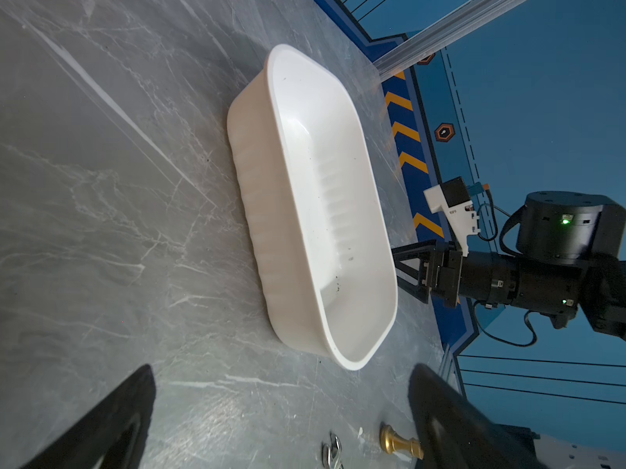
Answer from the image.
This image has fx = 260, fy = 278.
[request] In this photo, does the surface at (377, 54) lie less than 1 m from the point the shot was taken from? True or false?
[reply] true
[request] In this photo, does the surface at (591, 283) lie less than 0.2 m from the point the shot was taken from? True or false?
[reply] false
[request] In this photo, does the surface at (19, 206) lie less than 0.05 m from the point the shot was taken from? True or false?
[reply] false
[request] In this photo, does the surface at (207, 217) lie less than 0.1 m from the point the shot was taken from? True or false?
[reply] false
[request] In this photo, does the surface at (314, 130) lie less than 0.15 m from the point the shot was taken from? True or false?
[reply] false
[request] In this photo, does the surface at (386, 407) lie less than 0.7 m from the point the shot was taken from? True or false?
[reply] true
